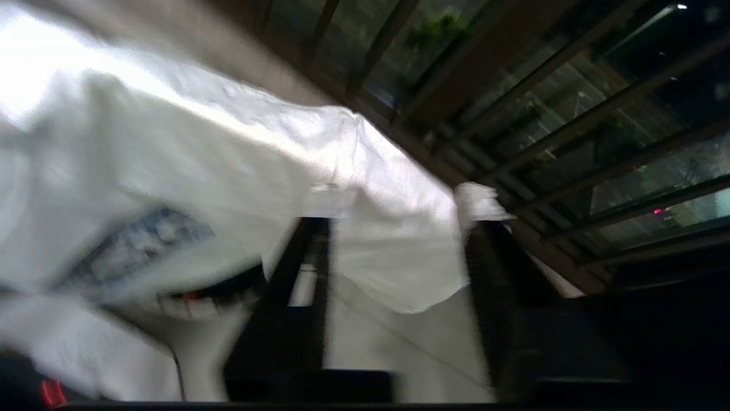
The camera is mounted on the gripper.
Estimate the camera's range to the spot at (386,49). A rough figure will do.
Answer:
78 centimetres
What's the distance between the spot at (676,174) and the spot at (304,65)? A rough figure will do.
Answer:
83 centimetres
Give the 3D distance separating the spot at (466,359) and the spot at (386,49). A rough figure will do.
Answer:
88 centimetres
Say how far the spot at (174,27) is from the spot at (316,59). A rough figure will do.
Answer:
33 centimetres
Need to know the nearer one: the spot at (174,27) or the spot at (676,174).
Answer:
the spot at (676,174)
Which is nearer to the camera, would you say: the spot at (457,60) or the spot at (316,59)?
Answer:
the spot at (457,60)
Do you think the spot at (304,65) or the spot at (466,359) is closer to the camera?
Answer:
the spot at (304,65)
